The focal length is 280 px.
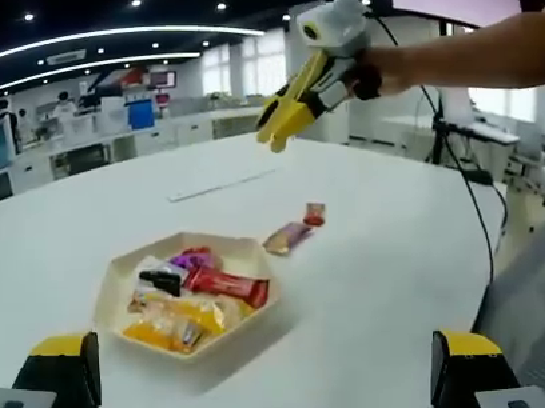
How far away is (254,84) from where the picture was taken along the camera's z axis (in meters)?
5.907

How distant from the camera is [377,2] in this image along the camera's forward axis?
3.594 m

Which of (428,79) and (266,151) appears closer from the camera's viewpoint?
(428,79)

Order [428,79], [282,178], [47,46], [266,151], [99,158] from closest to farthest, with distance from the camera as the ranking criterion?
[428,79], [282,178], [266,151], [99,158], [47,46]

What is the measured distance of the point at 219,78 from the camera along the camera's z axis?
19.862 feet

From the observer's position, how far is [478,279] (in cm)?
30.9

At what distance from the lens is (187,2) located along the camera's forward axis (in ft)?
12.525

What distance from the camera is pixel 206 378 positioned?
0.682 feet

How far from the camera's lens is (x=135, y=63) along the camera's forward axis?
5507 millimetres

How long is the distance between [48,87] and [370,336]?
763.9cm

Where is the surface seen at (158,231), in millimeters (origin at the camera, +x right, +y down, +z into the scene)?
(-200, 47, 467)

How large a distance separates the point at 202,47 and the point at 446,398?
7.192 metres

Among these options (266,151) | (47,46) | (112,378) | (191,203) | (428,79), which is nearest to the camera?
(112,378)

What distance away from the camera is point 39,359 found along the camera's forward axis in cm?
5.9

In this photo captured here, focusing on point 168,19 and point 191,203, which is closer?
point 191,203

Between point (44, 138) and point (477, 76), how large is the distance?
5.897m

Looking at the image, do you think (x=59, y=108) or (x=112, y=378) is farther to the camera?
(x=59, y=108)

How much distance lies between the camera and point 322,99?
0.304 meters

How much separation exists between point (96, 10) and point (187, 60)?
9.536 feet

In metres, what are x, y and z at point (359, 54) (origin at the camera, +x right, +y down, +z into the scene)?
(0.109, -0.185, 0.302)

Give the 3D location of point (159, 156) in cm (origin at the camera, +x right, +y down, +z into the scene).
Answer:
(-45.1, -19.4, 106.2)

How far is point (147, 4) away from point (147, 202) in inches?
191.13

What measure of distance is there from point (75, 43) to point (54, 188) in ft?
18.744
